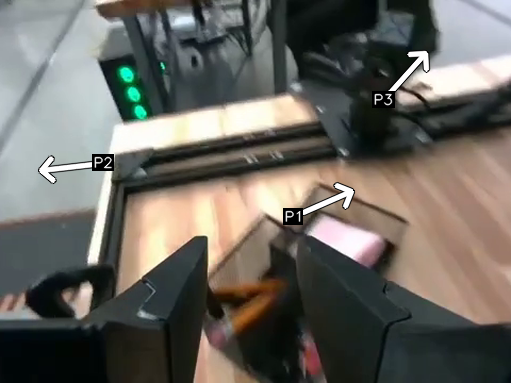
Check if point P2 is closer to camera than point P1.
No.
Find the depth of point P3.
From the viewpoint of this photo, point P3 is 38.3 centimetres away.
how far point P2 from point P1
Taking depth into account, point P2 and point P1 are 199.6 centimetres apart.
